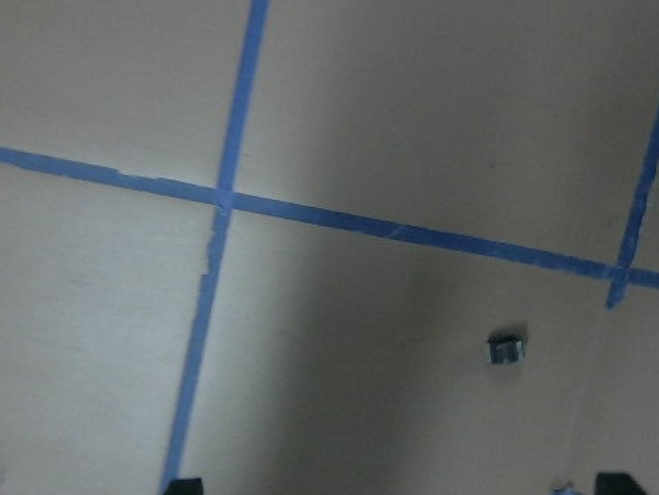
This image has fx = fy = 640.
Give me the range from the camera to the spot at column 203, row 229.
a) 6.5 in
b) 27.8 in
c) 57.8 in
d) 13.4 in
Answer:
d)
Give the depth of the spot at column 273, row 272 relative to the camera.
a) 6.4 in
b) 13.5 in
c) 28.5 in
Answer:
b)
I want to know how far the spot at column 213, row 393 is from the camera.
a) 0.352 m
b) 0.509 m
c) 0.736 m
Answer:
a)
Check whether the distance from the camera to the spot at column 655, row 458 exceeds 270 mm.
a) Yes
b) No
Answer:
a)
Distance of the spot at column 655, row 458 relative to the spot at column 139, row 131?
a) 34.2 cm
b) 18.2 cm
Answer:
a)
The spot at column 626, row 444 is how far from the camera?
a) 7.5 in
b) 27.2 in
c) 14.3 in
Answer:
c)
